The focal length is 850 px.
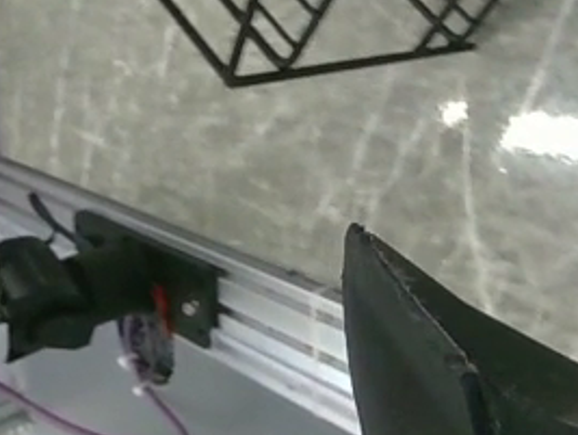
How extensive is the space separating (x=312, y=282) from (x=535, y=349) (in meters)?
0.488

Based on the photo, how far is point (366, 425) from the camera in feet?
0.420

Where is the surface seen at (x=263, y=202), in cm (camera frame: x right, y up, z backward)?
(-1.9, 1.1, -60.1)

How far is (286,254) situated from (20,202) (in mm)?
402

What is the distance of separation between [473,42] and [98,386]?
1.792 feet

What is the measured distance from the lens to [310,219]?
571 millimetres

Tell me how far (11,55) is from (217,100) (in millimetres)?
325

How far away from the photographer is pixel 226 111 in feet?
1.992

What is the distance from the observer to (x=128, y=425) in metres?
0.816

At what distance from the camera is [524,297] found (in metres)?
0.466

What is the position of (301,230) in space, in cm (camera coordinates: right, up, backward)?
(0.7, -0.8, -57.9)

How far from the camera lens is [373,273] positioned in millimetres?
124

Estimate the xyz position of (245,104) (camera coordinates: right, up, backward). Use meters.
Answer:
(-0.031, 0.079, -0.590)

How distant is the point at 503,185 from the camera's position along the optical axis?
0.459 m

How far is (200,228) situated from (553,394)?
0.589m

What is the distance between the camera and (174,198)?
679 mm

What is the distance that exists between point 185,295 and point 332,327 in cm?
15.1

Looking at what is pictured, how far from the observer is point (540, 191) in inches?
17.51
